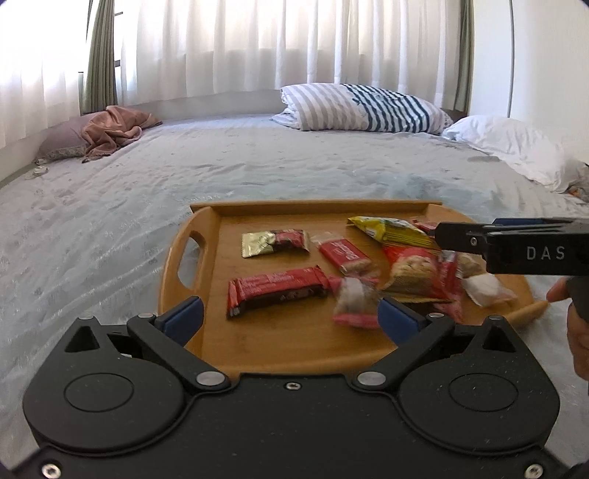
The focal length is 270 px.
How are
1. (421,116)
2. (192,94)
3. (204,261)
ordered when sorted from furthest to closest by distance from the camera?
(192,94), (421,116), (204,261)

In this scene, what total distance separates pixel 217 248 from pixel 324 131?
2.954 ft

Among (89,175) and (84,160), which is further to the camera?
(84,160)

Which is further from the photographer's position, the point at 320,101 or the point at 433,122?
the point at 433,122

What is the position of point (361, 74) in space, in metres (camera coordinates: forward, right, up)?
(1.449, 0.415, 0.964)

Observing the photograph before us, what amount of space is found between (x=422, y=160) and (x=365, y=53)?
107.3cm

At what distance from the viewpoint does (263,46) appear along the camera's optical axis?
4.248 ft

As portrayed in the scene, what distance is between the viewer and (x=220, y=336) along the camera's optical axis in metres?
0.195

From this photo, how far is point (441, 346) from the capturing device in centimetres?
7.7

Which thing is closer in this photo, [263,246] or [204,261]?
[204,261]

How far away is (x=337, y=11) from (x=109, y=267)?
1693 millimetres

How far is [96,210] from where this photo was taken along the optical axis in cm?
38.0

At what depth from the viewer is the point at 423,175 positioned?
2.011 feet

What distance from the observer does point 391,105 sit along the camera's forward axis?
3.941 feet

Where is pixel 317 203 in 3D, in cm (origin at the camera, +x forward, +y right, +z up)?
(36.9, 3.2, 3.8)

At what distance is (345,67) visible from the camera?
4.605 ft

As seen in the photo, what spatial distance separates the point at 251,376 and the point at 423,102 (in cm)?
155.9

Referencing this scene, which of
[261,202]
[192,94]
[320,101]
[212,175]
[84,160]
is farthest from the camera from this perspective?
[192,94]

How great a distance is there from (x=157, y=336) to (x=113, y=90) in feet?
5.563

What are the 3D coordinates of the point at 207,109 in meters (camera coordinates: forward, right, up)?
(1.437, -0.503, 0.715)

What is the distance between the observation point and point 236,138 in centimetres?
87.3

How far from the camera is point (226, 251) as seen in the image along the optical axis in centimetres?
29.3

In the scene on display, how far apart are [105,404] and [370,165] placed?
2.252ft
